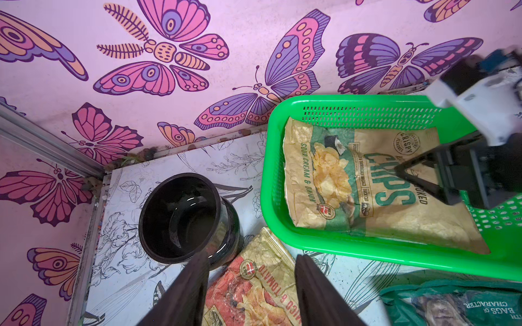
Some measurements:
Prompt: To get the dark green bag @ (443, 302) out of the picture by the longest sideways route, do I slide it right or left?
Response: left

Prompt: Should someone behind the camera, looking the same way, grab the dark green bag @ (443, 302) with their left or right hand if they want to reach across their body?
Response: left

